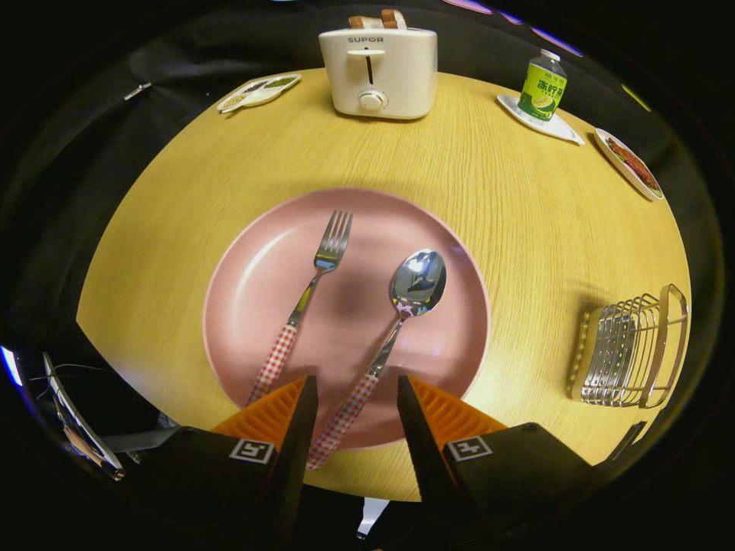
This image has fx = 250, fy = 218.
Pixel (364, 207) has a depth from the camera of 0.194 m.
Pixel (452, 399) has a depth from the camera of 0.110 m.
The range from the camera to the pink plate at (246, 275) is 0.188 m.
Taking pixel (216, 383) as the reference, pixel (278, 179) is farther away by 0.070 m.
